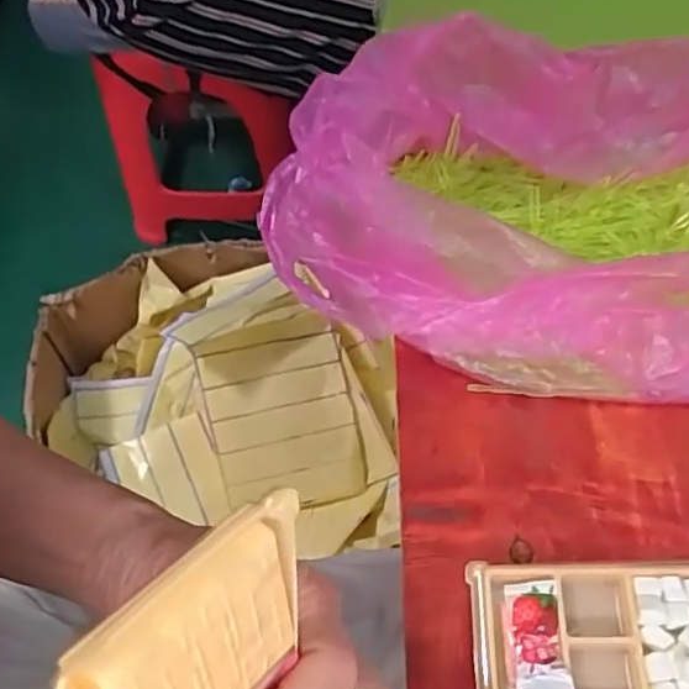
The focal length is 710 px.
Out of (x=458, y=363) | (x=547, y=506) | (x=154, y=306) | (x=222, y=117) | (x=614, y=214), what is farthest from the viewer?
(x=222, y=117)

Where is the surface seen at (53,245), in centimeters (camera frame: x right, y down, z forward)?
(-71.8, -23.4, 185.1)

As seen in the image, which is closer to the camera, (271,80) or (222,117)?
(271,80)

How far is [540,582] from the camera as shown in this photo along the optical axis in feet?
1.068

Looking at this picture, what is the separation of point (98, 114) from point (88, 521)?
1.701 m

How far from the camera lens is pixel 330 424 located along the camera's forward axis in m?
0.868

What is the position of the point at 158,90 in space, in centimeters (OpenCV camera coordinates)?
(-28.0, -37.8, 116.3)

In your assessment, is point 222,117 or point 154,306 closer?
point 154,306

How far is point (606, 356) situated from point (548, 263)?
0.198 ft

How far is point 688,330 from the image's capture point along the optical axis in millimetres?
364

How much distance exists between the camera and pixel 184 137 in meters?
1.608

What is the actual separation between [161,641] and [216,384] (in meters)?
0.709

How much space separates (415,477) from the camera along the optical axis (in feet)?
1.226

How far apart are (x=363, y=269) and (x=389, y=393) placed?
558mm

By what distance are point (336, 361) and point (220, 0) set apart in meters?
0.492

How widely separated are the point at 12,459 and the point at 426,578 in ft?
0.650

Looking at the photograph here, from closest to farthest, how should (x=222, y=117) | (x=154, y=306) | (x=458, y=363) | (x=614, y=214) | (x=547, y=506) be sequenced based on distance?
(x=547, y=506) < (x=458, y=363) < (x=614, y=214) < (x=154, y=306) < (x=222, y=117)

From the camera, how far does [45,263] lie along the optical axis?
1.859 metres

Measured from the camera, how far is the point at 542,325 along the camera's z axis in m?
0.378

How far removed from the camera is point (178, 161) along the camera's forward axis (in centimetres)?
165.6

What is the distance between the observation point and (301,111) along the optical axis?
1.334 feet

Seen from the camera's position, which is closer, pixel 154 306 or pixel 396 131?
pixel 396 131

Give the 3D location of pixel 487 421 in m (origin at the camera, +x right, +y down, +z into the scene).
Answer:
(0.080, 0.044, 0.390)
